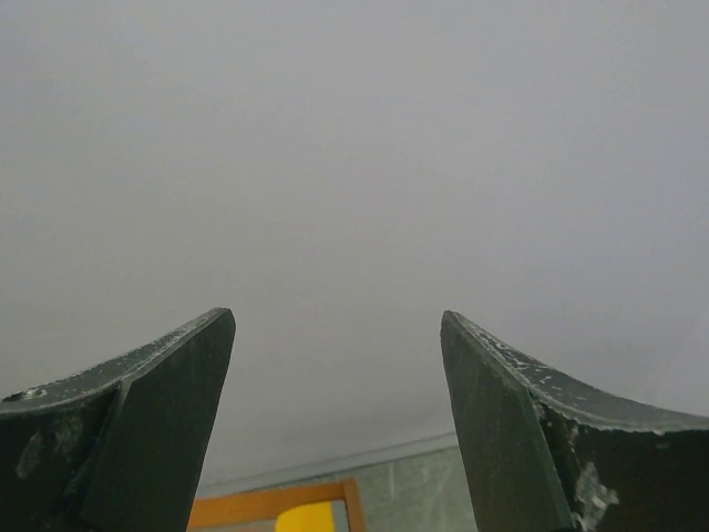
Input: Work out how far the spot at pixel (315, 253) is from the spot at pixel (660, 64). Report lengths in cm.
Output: ~42.7cm
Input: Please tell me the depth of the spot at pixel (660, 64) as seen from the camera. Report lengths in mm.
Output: ~464mm
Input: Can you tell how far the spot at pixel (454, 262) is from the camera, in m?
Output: ~0.549m
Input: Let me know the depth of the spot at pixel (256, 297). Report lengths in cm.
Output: ~50.0cm
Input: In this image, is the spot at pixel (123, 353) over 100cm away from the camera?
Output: no
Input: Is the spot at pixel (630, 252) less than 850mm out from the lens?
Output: yes
